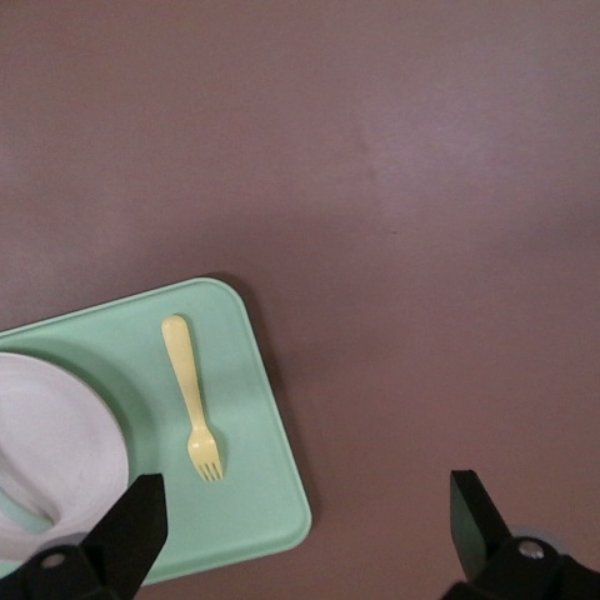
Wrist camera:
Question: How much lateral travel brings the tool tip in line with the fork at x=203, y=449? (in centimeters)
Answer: left: 11.0 centimeters

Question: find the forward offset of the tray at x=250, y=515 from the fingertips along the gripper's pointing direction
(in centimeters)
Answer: roughly 27.2 centimeters

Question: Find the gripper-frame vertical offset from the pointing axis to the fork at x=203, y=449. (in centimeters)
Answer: down: 10.3 centimeters

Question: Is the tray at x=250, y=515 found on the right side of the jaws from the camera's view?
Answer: no

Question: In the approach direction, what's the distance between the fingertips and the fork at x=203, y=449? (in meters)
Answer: roughly 0.260 meters

